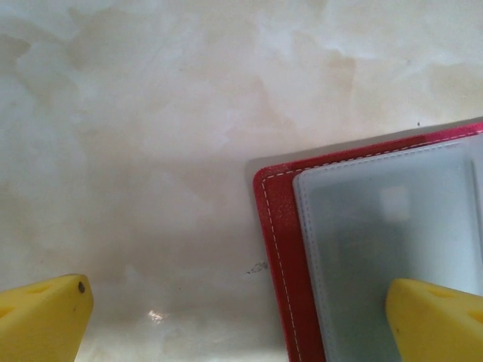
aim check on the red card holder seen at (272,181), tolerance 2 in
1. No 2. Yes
2
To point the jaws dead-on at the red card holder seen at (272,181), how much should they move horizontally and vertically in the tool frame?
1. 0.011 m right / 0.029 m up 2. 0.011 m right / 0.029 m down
1
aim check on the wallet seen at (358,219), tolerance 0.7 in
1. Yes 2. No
2
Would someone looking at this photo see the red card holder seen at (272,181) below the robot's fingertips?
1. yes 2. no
2
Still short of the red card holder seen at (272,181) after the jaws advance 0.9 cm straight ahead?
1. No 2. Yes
2
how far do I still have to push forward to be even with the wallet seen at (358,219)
0.015 m.
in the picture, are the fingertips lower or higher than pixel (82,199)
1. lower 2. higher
1
